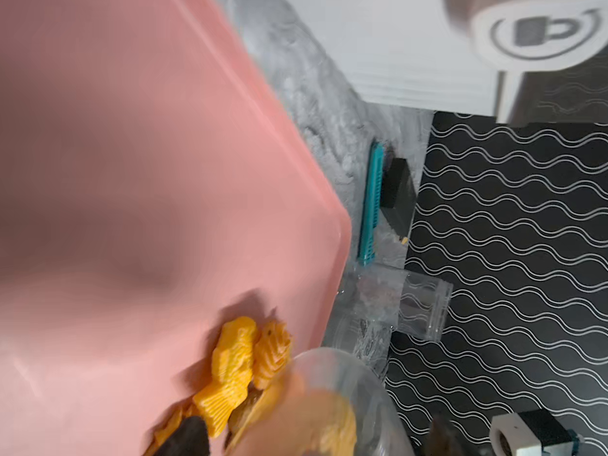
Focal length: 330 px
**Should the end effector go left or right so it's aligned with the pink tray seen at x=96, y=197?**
The side of the gripper that the pink tray seen at x=96, y=197 is on is the left.

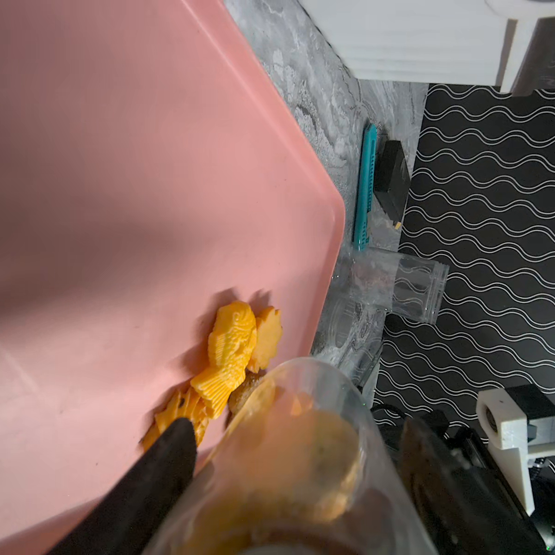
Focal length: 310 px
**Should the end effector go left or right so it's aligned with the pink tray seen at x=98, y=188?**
The side of the gripper that the pink tray seen at x=98, y=188 is on is the left.

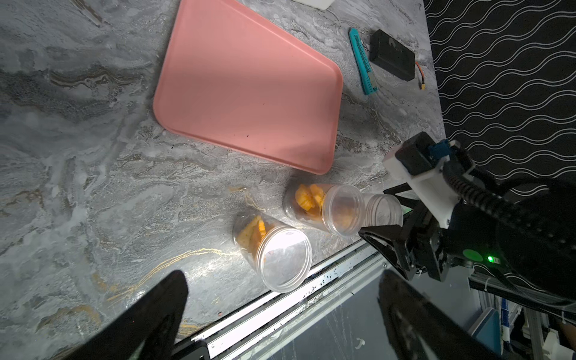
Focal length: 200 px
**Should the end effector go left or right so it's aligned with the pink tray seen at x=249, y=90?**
The side of the gripper that the pink tray seen at x=249, y=90 is on is the left.

